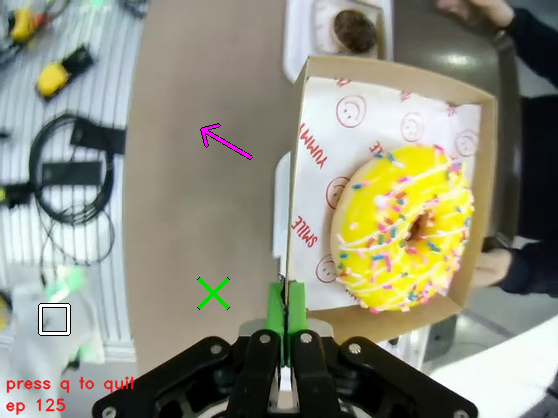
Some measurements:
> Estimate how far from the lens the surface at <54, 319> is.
Maybe 47.4 centimetres.
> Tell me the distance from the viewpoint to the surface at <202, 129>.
Around 49.6 centimetres.
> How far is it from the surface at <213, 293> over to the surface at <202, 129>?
I'd say 28.3 centimetres.
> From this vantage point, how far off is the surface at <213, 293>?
It's roughly 53.6 centimetres from the lens.
